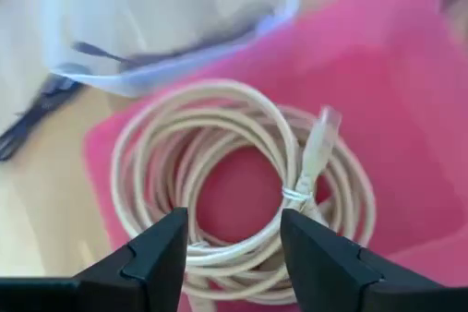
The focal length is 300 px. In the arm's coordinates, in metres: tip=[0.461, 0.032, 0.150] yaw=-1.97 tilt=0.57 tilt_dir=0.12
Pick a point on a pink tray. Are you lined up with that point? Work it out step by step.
Pink tray: pixel (397, 138)
Where the gripper would land: (273, 215)
Gap right in the image ~ 0.097 m
Gap up in the image ~ 0.059 m
Image right, in the arm's axes = (cos(yaw), sin(yaw)) = (cos(-1.97), sin(-1.97)) = (-0.389, -0.921)
Image up, in the arm's axes = (-sin(yaw), cos(yaw)) = (0.921, -0.389)
Move = gap right * image right + gap up * image up = 0.097 * (-0.389, -0.921) + 0.059 * (0.921, -0.389) = (0.017, -0.112) m
New position = tip + move = (0.461, 0.032) + (0.017, -0.112) = (0.478, -0.080) m
Distance to move = sqrt(0.017**2 + (-0.112)**2) = 0.113 m
Lined up (within 0.02 m)? 0.113 >= 0.02, so no
